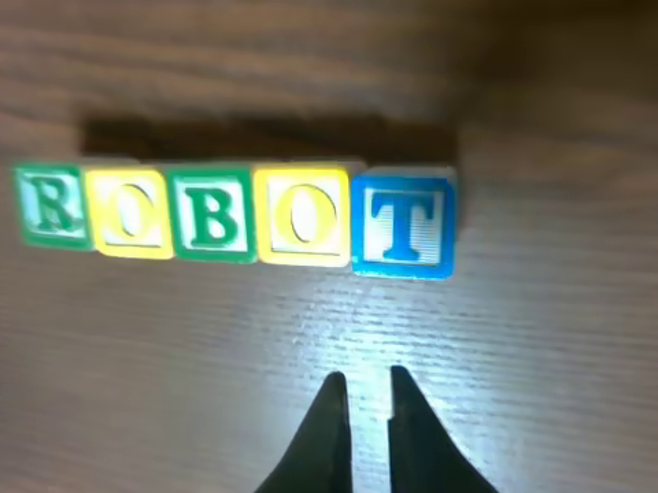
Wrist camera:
Let me know the depth of the surface at (145, 99). Give it in cm.

17

Let me know the depth of the surface at (601, 234). Give it in cm.

14

Let me know the depth of the surface at (354, 326). Give it in cm.

17

Let me know the depth of the surface at (627, 300). Give it in cm.

14

Let me know the depth of the surface at (596, 25). Give it in cm.

13

